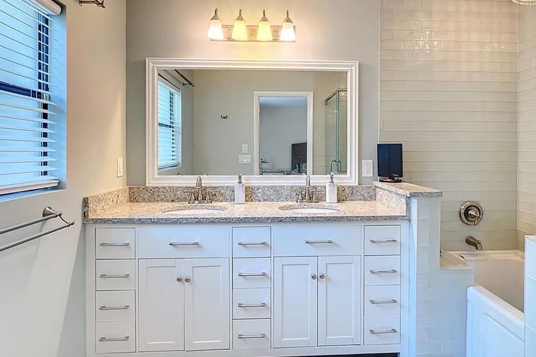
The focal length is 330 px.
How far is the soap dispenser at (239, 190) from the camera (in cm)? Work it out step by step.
Edges: (239, 174), (239, 204)
True span ≈ 20.5 cm
Span in pixels = 204 - 174 = 30 px
Distance = focal length × true span / span in pixels = 330 × 20.5 / 30 = 225.5 cm
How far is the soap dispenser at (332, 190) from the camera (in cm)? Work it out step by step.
Edges: (331, 172), (331, 203)
True span ≈ 22.0 cm
Span in pixels = 203 - 172 = 31 px
Distance = focal length × true span / span in pixels = 330 × 22.0 / 31 = 234.2 cm
